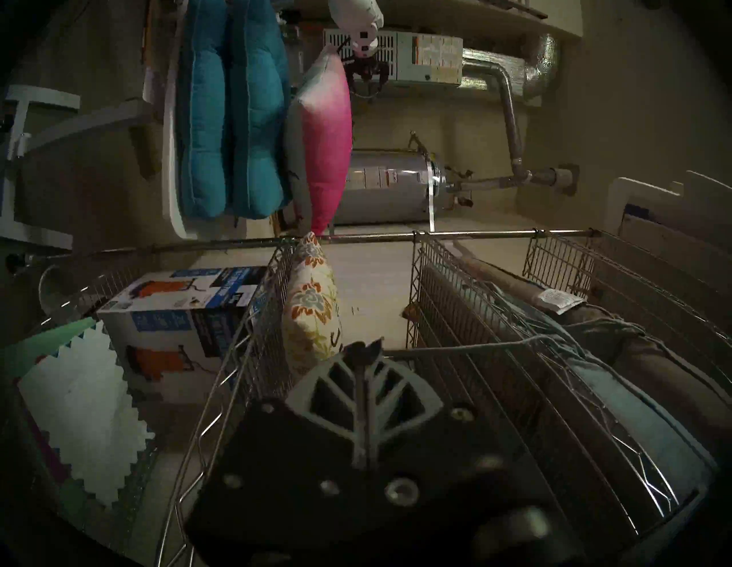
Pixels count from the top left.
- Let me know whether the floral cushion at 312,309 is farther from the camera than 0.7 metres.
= No
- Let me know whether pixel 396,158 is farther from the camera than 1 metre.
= Yes
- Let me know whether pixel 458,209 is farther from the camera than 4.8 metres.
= No
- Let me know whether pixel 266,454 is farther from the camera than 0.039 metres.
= Yes
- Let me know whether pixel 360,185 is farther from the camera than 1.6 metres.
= Yes
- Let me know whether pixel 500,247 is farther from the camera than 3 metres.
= No
